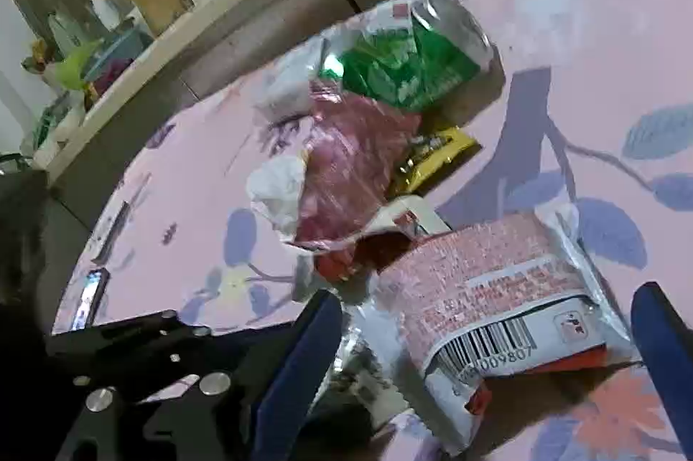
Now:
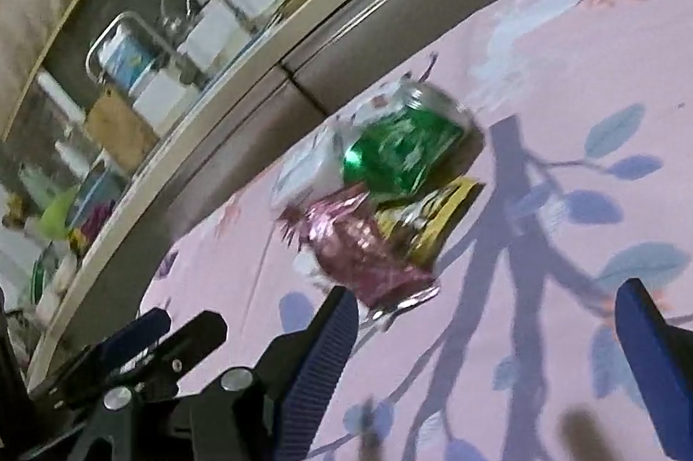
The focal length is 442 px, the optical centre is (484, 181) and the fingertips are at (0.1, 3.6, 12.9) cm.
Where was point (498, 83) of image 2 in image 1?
[543, 23]
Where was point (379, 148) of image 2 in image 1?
[371, 66]
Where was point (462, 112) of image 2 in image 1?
[486, 47]
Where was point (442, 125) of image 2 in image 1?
[452, 56]
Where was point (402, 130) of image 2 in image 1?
[408, 51]
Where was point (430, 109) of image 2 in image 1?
[445, 33]
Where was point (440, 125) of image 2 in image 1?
[450, 57]
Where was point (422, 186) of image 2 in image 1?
[415, 124]
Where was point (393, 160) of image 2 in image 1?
[384, 85]
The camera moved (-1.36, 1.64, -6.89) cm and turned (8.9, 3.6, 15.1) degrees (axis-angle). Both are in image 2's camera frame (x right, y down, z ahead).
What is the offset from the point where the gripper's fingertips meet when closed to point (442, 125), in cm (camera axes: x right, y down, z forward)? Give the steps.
In image 1: (452, 56)
Lens distortion: small
With the camera's turn undone = (452, 56) rotated by (-8.9, -3.6, -15.1) degrees = (403, 142)
Shift in x = 403 - 442 = -39 px
Pixels from centre = 403 - 484 = -81 px
Depth = (focal length * move right - pixels from centre * move ahead) / shift = (442 * (-1.36) - (-81) * (-6.89)) / (-39) = (-601.12 - 558.09) / (-39) = -1159.21 / (-39) = 29.7 cm
Right of the camera = (x - centre x) * depth / focal length = (442 - 484) * 29.7 / 442 = -2.8 cm
Down from the camera = (y - centre y) * depth / focal length = (125 - 181) * 29.7 / 442 = -3.8 cm
From the fingertips = (right, down, depth) - fingertips = (-2.8, -3.8, 29.7) - (0.1, 3.6, 12.9) = (-2.9, -7.4, 16.8) cm
If I closed now, would that point be between the fingertips? no
